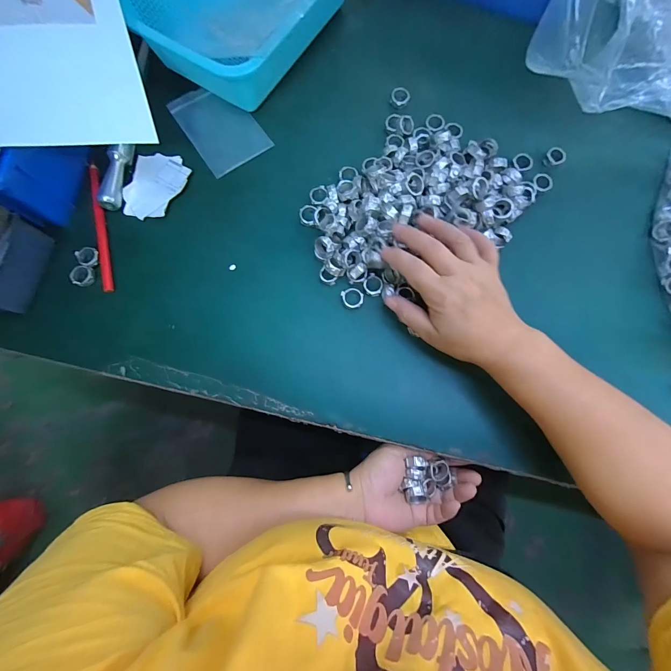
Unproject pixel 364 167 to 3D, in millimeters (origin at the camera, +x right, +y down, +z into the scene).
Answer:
(33, -194, 359)

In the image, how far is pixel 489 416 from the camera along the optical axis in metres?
0.317

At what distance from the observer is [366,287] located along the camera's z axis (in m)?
0.332

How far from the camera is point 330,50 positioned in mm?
403

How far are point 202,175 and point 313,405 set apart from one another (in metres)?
0.292

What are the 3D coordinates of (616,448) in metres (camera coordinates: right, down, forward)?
(0.206, 0.082, 0.228)

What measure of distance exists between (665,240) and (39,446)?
5.438 feet

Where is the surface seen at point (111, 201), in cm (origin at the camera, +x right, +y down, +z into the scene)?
(-24.3, -14.5, 33.8)

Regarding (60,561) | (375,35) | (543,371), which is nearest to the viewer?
(60,561)

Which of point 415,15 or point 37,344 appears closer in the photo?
point 37,344

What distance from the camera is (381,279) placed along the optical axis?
33.2 cm

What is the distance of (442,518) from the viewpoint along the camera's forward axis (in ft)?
1.003

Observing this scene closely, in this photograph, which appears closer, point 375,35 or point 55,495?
point 375,35

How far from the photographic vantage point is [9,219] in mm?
287

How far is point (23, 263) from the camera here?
1.029ft

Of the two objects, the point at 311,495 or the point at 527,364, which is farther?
the point at 311,495

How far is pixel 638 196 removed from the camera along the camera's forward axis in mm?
361

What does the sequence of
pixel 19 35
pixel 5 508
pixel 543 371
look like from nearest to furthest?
pixel 543 371 < pixel 19 35 < pixel 5 508

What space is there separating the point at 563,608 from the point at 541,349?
94.5 centimetres

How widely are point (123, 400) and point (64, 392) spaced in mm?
156

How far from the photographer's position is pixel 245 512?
0.277 m

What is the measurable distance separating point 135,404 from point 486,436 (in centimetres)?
114.6

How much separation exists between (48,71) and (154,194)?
124mm
